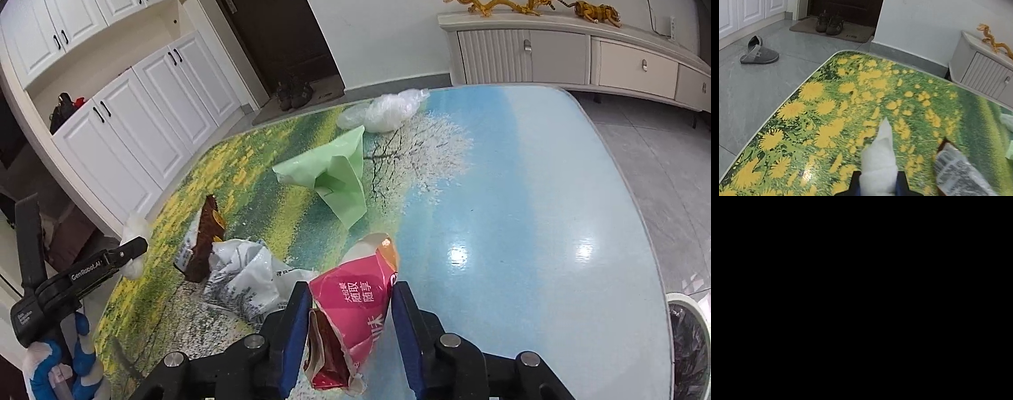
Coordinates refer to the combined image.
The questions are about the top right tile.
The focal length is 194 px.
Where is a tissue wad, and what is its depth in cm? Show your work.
Pixel: (878, 181)
Opposite edges: (859, 182), (896, 181)
Size in the image = sqrt((896 - 859)^2 + (182 - 181)^2) = 37 px
Physical size ≈ 2.2 cm
Depth = focal length * physical size / size in the image = 194 * 2.2 / 37 = 11.5 cm
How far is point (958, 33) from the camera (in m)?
1.159
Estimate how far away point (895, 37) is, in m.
1.325
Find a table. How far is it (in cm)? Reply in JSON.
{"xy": [824, 103], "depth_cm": 22.8}
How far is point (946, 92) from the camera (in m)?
0.311
